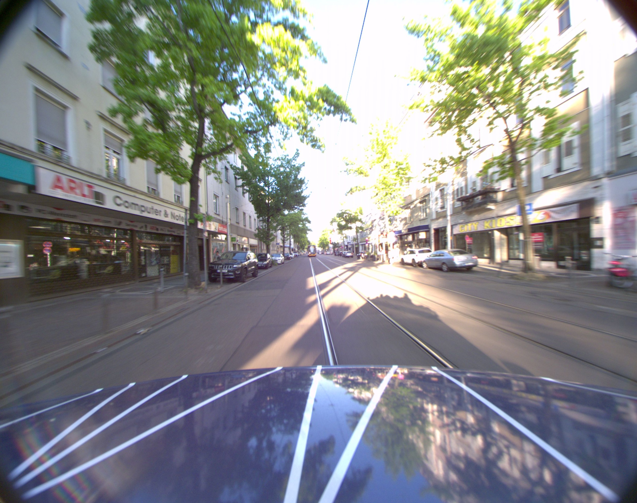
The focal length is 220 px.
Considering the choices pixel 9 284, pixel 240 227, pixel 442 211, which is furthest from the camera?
pixel 240 227

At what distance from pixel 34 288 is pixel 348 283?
452 inches

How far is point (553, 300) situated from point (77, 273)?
17.1 m

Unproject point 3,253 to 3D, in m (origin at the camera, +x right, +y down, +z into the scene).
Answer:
(-9.39, -0.01, 6.64)

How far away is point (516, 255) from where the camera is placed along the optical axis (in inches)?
649

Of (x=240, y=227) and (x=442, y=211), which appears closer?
(x=442, y=211)

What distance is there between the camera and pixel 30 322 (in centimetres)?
572

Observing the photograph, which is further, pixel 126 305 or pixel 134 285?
pixel 134 285

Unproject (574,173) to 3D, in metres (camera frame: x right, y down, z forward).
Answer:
(13.33, -4.20, 11.68)

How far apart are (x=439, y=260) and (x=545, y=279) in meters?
5.63

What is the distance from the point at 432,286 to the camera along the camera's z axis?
31.8 feet

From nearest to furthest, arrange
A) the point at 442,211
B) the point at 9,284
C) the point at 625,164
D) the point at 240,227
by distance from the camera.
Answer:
the point at 9,284
the point at 625,164
the point at 442,211
the point at 240,227

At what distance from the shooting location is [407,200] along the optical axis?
1230 inches

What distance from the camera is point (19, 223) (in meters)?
6.99

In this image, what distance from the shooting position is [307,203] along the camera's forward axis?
1166 inches

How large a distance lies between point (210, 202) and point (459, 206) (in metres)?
23.1

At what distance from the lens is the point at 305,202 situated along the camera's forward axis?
86.1 ft

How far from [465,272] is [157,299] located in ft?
54.5

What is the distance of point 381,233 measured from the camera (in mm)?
43079

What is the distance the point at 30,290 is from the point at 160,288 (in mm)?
3922

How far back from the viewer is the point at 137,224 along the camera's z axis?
11.8 metres

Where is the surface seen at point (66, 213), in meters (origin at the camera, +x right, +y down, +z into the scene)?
(-9.30, -1.50, 8.22)

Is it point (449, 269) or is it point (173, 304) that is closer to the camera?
point (173, 304)
